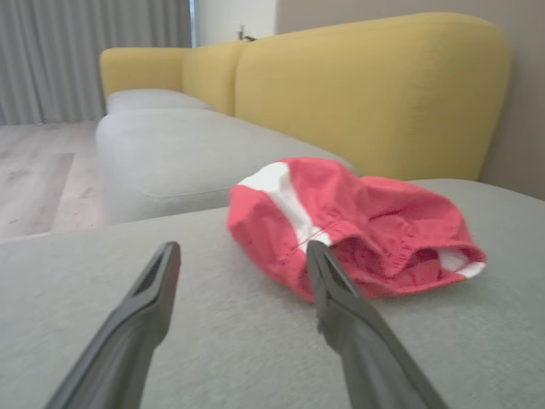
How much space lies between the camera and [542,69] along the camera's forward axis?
77.8 cm

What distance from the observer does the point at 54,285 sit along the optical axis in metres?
0.251

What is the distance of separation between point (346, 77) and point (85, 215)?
106.7cm

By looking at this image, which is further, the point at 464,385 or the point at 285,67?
the point at 285,67

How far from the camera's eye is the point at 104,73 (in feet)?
8.207

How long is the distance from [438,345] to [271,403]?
0.128 m

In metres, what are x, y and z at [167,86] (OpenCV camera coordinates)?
(-0.872, -0.980, 2.634)

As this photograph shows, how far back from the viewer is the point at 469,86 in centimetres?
75.3

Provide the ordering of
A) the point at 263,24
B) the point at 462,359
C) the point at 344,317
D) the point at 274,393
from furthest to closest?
the point at 263,24 → the point at 462,359 → the point at 274,393 → the point at 344,317

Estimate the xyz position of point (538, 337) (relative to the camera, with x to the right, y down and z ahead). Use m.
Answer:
(0.200, 0.100, 0.243)

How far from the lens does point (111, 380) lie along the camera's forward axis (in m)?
0.055

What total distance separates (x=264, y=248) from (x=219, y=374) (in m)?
0.096

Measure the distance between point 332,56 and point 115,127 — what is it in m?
0.741

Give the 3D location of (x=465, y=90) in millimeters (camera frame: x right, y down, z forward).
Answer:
(427, -251, 752)

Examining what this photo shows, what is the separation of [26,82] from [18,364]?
367.4cm

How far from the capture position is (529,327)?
251 mm

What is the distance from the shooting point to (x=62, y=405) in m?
0.049

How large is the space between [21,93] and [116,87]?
117.9 centimetres

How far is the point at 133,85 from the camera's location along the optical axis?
8.422 ft

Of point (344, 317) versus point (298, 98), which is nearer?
point (344, 317)

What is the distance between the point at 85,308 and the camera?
0.741ft

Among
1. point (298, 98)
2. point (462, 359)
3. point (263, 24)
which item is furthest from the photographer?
point (263, 24)

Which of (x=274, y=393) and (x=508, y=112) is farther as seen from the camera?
(x=508, y=112)
